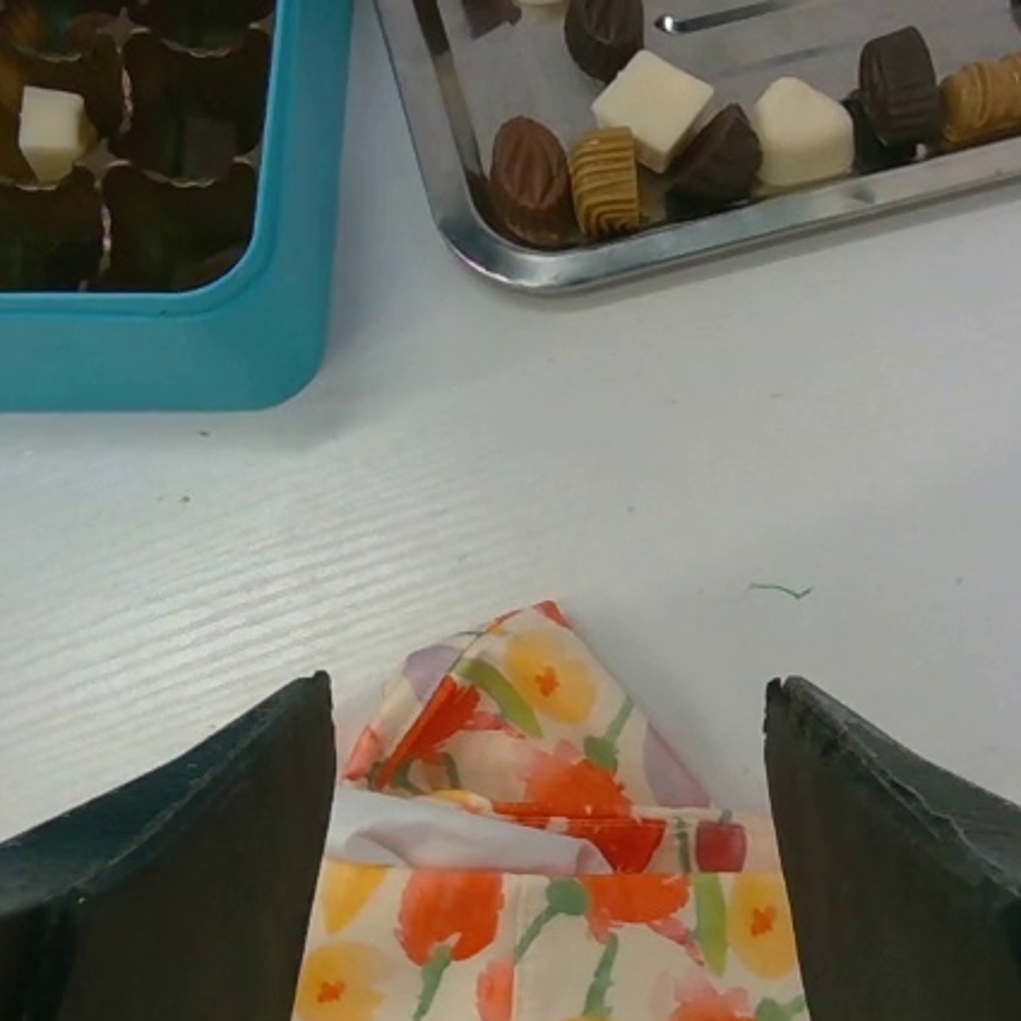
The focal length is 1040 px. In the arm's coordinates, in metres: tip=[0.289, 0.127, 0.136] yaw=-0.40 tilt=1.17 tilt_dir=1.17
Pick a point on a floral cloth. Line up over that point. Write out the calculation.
Floral cloth: pixel (544, 1014)
Where the gripper would land: (553, 775)
Error right in the image ≈ -0.002 m
Error up in the image ≈ -0.055 m
Image right, in the arm's axes = (cos(yaw), sin(yaw)) = (cos(-0.40), sin(-0.40)) = (0.921, -0.389)
Image up, in the arm's axes = (-sin(yaw), cos(yaw)) = (0.389, 0.921)
Move = error right × image right + error up × image up = -0.002 × (0.921, -0.389) + (-0.055) × (0.389, 0.921) = (-0.023, -0.050) m
Target = tip + move = (0.289, 0.127) + (-0.023, -0.050) = (0.266, 0.077) m
Length of the move = √((-0.023)² + (-0.050)²) = 0.055 m
Lined up before moving (within 0.02 m)? 0.055 ≥ 0.02, so no
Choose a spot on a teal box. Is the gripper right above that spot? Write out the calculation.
Teal box: pixel (205, 349)
Where the gripper would land: (553, 775)
Error right in the image ≈ -0.090 m
Error up in the image ≈ 0.107 m
Image right, in the arm's axes = (cos(yaw), sin(yaw)) = (cos(-0.40), sin(-0.40)) = (0.921, -0.389)
Image up, in the arm's axes = (-sin(yaw), cos(yaw)) = (0.389, 0.921)
Move = error right × image right + error up × image up = -0.090 × (0.921, -0.389) + 0.107 × (0.389, 0.921) = (-0.041, 0.134) m
Target = tip + move = (0.289, 0.127) + (-0.041, 0.134) = (0.248, 0.261) m
Length of the move = √((-0.041)² + 0.134²) = 0.140 m
Lined up (within 0.02 m)? 0.140 ≥ 0.02, so no
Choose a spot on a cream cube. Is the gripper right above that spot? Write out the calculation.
Cream cube: pixel (649, 102)
Where the gripper would land: (553, 775)
Error right in the image ≈ 0.030 m
Error up in the image ≈ 0.196 m
Image right, in the arm's axes = (cos(yaw), sin(yaw)) = (cos(-0.40), sin(-0.40)) = (0.921, -0.389)
Image up, in the arm's axes = (-sin(yaw), cos(yaw)) = (0.389, 0.921)
Move = error right × image right + error up × image up = 0.030 × (0.921, -0.389) + 0.196 × (0.389, 0.921) = (0.104, 0.169) m
Target = tip + move = (0.289, 0.127) + (0.104, 0.169) = (0.393, 0.296) m
Length of the move = √(0.104² + 0.169²) = 0.198 m
Lined up (within 0.02 m)? 0.198 ≥ 0.02, so no
